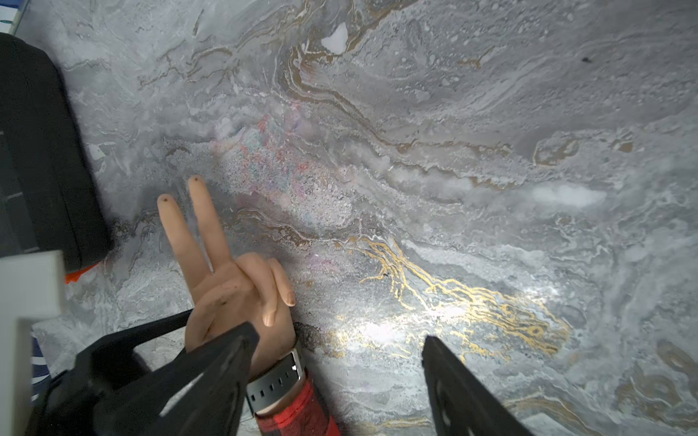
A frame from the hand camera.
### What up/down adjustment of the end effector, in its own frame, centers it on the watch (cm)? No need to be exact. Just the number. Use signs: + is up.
-12

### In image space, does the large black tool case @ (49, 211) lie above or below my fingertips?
Above.

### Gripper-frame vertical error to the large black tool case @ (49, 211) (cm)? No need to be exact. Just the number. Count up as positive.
-4

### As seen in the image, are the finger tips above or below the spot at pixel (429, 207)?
Below.

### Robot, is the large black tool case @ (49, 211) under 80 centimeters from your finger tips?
Yes.

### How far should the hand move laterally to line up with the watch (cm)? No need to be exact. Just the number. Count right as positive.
-5

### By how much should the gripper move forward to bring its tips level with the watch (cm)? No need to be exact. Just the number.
5

